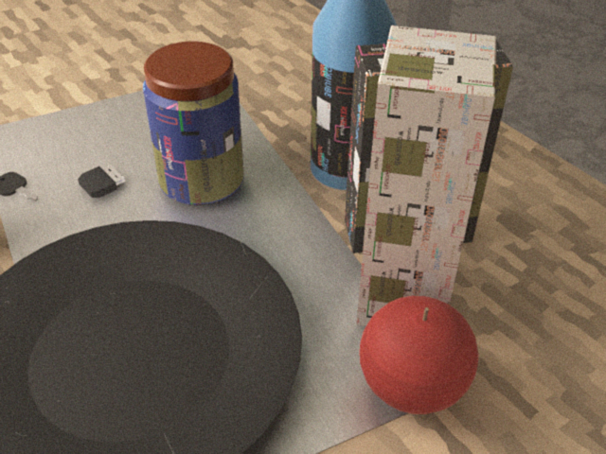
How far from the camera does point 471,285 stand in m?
0.584

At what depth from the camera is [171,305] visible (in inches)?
22.03

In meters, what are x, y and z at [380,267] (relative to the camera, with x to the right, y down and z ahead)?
(0.053, 0.028, 0.505)

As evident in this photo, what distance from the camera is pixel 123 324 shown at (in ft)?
1.789

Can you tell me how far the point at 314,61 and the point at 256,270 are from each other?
0.178 meters

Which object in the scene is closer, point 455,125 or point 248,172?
point 455,125

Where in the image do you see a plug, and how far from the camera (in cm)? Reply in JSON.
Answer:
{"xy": [100, 181], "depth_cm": 65.8}

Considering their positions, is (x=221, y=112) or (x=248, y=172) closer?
(x=221, y=112)

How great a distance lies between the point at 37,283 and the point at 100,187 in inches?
4.74

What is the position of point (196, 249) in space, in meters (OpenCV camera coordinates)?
(-0.085, 0.018, 0.588)

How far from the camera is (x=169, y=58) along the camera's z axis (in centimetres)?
59.2

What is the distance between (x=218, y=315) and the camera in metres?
0.552

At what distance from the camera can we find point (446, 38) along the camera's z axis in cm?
44.3

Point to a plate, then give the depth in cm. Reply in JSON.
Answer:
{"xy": [144, 343], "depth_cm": 53.3}

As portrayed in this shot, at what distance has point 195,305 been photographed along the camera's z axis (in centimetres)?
56.0

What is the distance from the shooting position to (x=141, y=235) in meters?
0.596

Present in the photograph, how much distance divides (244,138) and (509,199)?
0.257 m

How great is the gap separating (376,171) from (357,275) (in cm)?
15.7

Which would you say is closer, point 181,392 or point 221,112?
point 181,392
